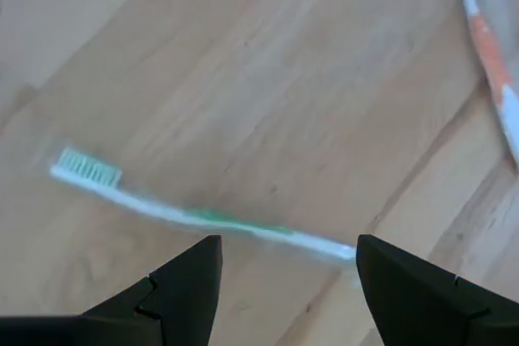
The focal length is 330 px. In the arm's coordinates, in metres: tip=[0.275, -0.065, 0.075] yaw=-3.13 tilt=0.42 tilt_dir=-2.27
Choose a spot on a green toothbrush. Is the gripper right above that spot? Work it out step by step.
Green toothbrush: pixel (198, 218)
Spot straight below the gripper: (232, 215)
Error right in the image: about -0.020 m
Error up in the image: about -0.001 m
Image right, in the arm's axes = (cos(yaw), sin(yaw)) = (cos(-3.13), sin(-3.13)) = (-1.000, -0.012)
Image up, in the arm's axes = (-sin(yaw), cos(yaw)) = (0.012, -1.000)
Move = error right * image right + error up * image up = -0.020 * (-1.000, -0.012) + (-0.001) * (0.012, -1.000) = (0.020, 0.001) m
New position = tip + move = (0.275, -0.065) + (0.020, 0.001) = (0.295, -0.064) m
Length of the move = sqrt(0.020^2 + 0.001^2) = 0.02002 m
Lined up (within 0.02 m)? 0.02002 >= 0.02, so no
